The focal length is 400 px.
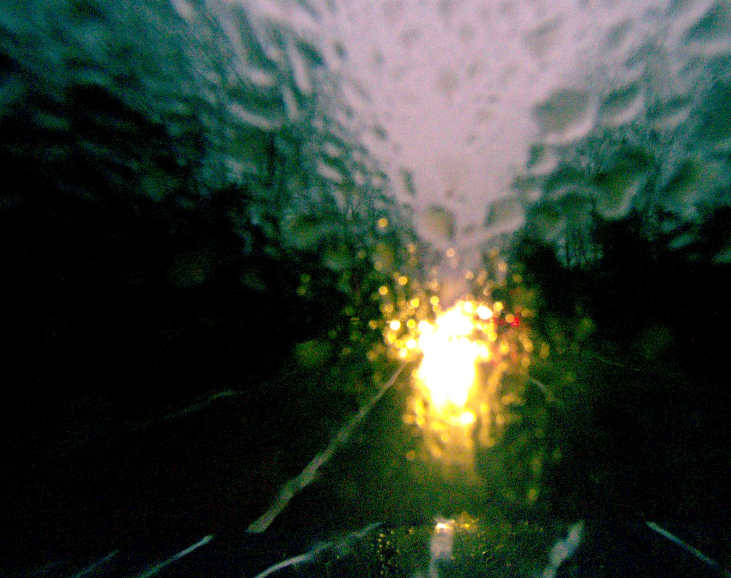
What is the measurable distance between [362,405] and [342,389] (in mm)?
2205

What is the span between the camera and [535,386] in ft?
27.7

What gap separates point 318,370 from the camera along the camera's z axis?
15163 mm

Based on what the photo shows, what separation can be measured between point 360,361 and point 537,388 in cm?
949

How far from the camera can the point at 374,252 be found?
45.3 metres

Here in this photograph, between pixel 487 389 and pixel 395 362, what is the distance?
23.9 ft

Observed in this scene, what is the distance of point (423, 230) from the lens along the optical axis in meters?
71.5

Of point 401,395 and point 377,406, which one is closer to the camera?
point 377,406

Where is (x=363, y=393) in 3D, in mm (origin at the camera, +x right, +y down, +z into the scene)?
(-70, 2420, 9305)

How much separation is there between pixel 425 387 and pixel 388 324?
45214mm

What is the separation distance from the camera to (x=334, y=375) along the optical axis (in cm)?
1317

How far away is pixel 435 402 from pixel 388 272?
154ft

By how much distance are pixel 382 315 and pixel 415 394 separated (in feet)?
144

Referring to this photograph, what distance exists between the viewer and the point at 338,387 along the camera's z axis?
10.7 m

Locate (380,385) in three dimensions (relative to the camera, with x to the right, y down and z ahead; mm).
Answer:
(364, 2442, 10123)

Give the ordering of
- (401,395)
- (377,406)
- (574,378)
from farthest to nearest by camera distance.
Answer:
(574,378)
(401,395)
(377,406)

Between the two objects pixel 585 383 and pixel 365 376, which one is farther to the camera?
pixel 365 376

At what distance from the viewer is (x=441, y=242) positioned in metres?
72.5

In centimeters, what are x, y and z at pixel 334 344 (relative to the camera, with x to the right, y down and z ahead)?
(-221, 401, 2984)

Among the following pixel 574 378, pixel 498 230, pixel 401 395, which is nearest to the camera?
pixel 401 395

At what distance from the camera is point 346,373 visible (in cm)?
1341

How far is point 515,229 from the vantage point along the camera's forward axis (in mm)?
67309
